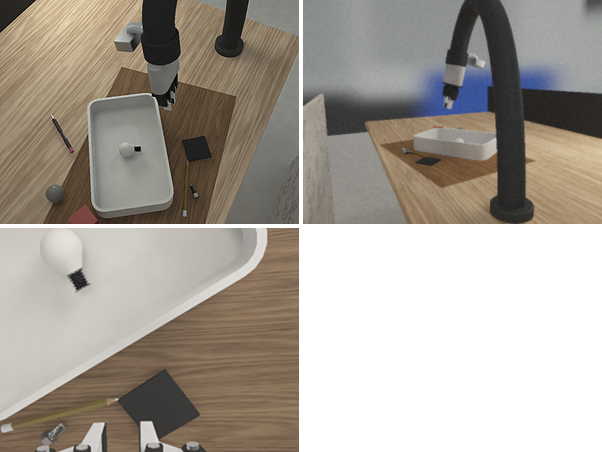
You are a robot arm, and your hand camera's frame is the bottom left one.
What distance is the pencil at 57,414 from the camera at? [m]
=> The pencil at 57,414 sits about 0.350m away.
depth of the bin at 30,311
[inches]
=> About 12.7in.
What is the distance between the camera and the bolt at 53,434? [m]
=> Around 0.353m.
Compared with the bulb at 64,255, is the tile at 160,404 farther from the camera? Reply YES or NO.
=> YES
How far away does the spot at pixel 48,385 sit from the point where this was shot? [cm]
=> Estimated at 28.9cm.
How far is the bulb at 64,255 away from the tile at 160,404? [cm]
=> About 17.6cm.
